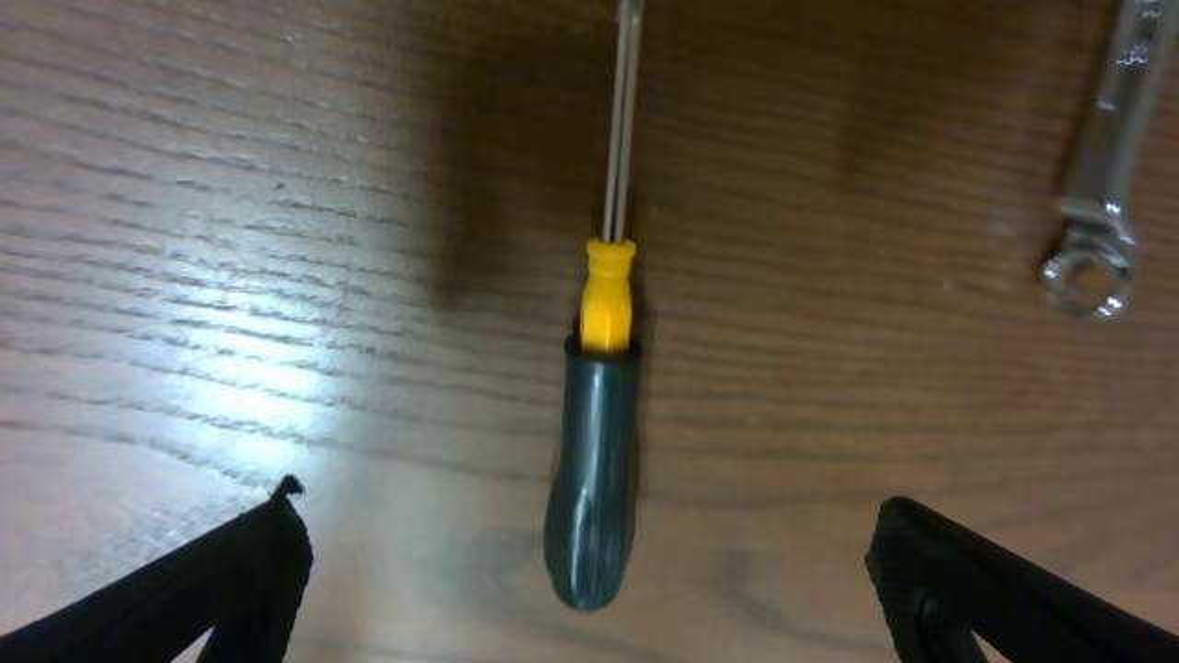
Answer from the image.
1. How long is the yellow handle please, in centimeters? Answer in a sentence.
The longest measurement of the yellow handle is around 2.3 centimetres.
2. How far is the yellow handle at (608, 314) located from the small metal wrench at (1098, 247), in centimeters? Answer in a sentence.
Going straight from the yellow handle at (608, 314) to the small metal wrench at (1098, 247) covers 13.2 centimetres.
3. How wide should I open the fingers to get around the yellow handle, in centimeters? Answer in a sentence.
The yellow handle has a width of 1.0 centimetres.
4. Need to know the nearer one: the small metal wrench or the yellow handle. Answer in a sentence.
Of the small metal wrench and the yellow handle, the shallower in depth is the yellow handle.
